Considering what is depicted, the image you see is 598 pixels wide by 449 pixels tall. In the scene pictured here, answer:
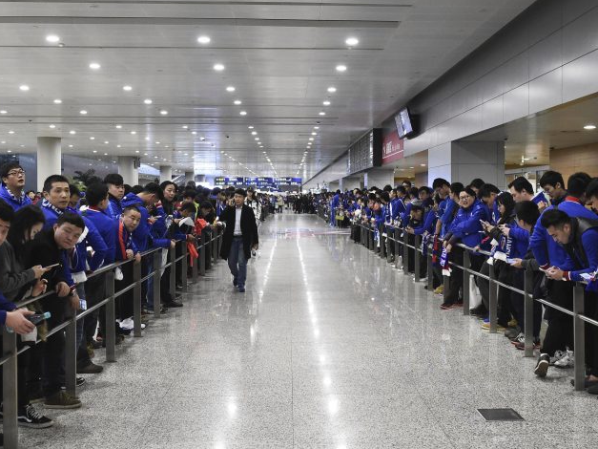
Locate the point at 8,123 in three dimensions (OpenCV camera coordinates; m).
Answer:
(-11.28, -3.92, 25.02)

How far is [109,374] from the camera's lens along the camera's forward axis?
5.77 m

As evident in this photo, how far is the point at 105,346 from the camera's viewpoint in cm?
687

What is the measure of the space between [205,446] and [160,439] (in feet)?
1.08

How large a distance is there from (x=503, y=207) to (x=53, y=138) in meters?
26.5

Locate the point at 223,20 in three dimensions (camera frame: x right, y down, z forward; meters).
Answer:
(-1.23, -3.34, 10.36)

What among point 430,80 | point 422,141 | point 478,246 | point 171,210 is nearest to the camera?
point 478,246

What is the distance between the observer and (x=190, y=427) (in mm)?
4389

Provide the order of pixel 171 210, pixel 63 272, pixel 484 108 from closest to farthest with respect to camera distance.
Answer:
pixel 63 272
pixel 171 210
pixel 484 108

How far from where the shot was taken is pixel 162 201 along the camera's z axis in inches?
388

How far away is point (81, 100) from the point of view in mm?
19072

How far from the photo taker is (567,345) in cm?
601

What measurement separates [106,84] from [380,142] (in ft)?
44.1

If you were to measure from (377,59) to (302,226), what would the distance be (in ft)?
65.3

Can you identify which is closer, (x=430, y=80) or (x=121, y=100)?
(x=430, y=80)

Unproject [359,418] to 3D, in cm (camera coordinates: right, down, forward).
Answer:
(43, 137, 453)

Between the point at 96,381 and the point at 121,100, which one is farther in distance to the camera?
the point at 121,100

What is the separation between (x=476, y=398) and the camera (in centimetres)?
497

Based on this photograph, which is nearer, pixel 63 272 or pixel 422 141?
pixel 63 272

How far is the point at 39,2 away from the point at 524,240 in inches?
299

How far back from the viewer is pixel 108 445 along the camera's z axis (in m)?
4.10

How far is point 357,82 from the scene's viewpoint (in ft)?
52.7

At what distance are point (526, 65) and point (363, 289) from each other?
475 centimetres
